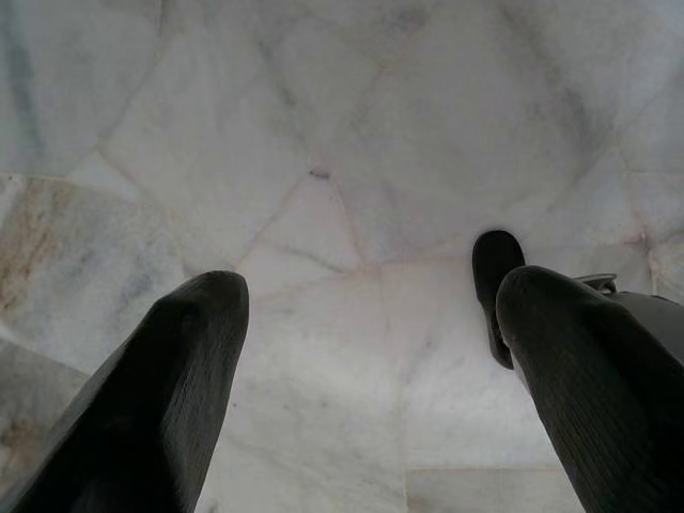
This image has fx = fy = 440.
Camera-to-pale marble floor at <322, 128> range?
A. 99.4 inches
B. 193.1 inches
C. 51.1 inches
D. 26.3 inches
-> D. 26.3 inches
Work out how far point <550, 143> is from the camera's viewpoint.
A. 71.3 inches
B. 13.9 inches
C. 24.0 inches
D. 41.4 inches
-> C. 24.0 inches
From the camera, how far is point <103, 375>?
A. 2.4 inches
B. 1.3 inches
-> A. 2.4 inches
